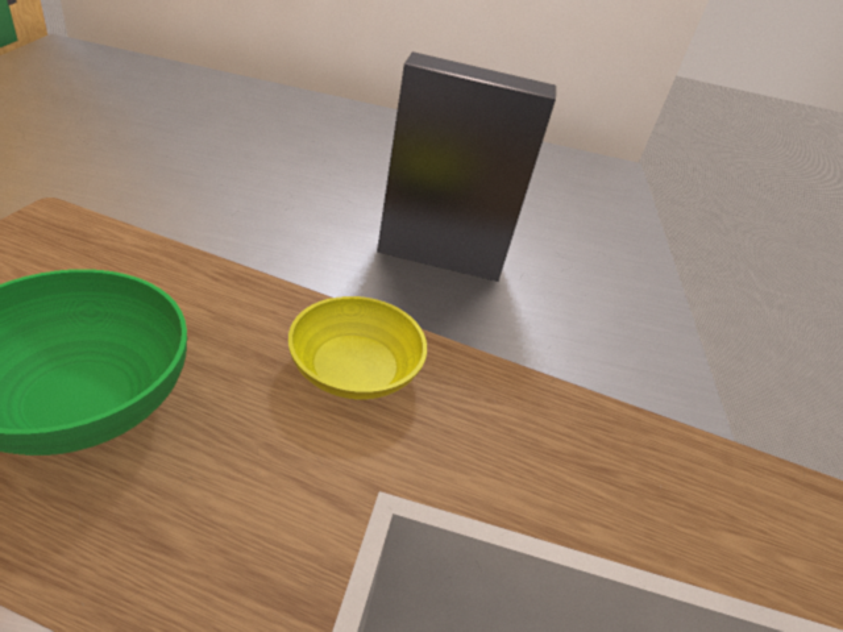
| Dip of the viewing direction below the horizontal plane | 40 deg |
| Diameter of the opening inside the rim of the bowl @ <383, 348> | 8.4 cm |
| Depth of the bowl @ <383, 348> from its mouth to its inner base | 2.1 cm |
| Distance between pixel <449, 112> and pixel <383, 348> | 17.4 cm |
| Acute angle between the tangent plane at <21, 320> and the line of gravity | 31 deg |
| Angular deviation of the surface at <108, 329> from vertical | 49 deg |
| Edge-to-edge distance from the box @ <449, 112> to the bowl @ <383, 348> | 9.7 cm |
